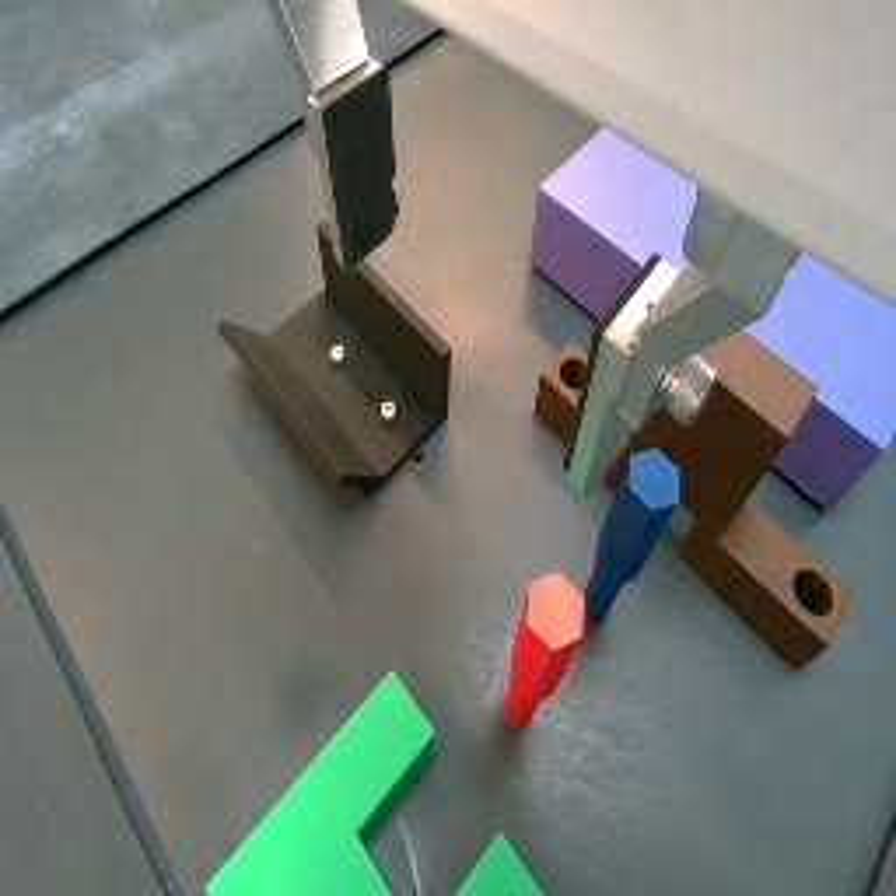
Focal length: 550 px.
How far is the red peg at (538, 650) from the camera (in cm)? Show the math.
Real size ≈ 2.0 cm
Edges: (516, 644), (570, 659)
Apparent size = √((570 − 516)² + (659 − 644)²) = 56 px
Depth = focal length × real size / apparent size = 550 × 2.0 / 56 = 19.6 cm
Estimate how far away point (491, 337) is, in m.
0.38
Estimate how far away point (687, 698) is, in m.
0.28
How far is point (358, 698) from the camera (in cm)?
28.0
